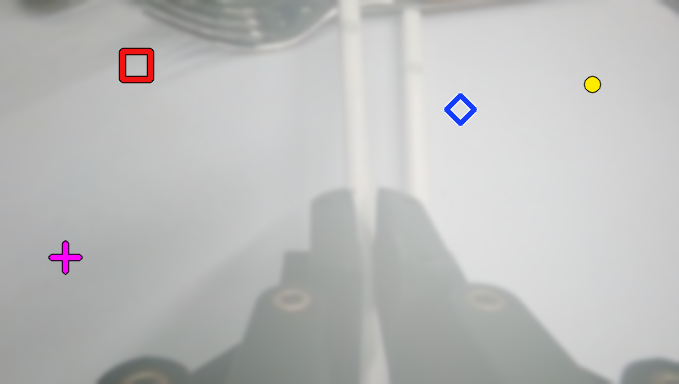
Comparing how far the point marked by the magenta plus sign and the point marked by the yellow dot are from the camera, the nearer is the point marked by the magenta plus sign.
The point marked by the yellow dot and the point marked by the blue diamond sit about 59 millimeters from each other.
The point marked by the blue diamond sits 165 millimeters from the camera.
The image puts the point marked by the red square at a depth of 152 millimeters.
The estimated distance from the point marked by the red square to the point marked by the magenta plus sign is 70 millimeters.
